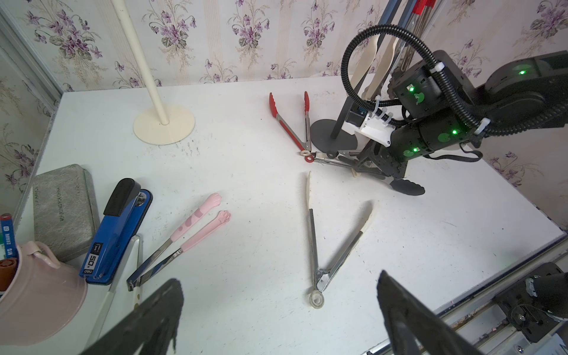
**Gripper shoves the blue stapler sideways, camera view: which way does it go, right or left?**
left

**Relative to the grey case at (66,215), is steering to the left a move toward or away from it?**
toward

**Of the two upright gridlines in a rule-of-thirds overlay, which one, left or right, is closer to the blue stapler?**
left

